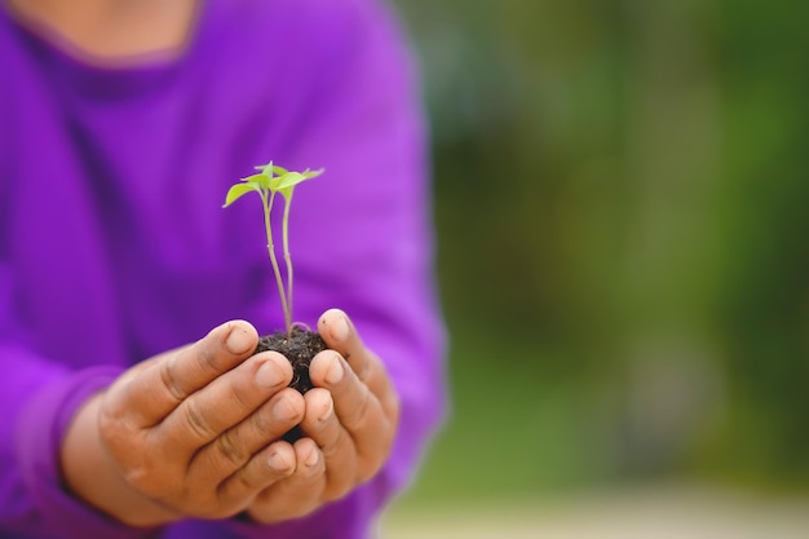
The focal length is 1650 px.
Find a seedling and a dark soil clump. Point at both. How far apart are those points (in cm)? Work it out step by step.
Seedling: pixel (294, 335), depth ≈ 75.0 cm
Dark soil clump: pixel (296, 358), depth ≈ 72.8 cm
Offset across the image ≈ 1.0 cm
Depth offset = 75.0 - 72.8 = 2.2 cm
Straight-line distance = √(offset across the image² + depth offset²) = √(1.0² + 2.2²) = 2.4 cm
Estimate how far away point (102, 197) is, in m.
1.010
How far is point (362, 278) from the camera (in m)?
0.985
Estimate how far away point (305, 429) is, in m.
0.727
